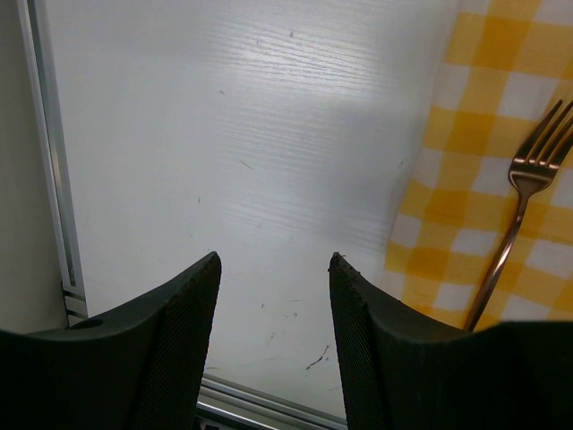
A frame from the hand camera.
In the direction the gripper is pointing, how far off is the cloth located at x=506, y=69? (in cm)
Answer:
approx. 11.5 cm
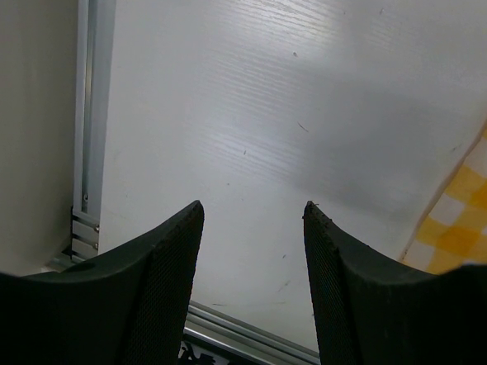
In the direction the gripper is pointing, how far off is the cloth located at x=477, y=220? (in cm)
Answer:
approx. 4.9 cm
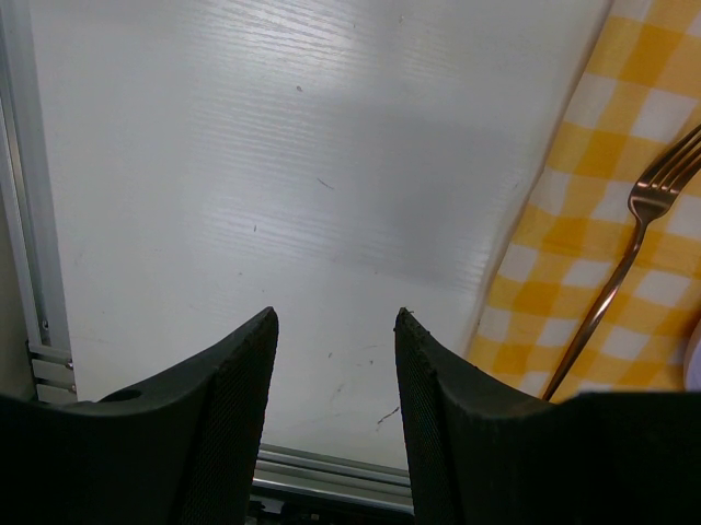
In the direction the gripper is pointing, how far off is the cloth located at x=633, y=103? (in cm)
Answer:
approx. 13.0 cm
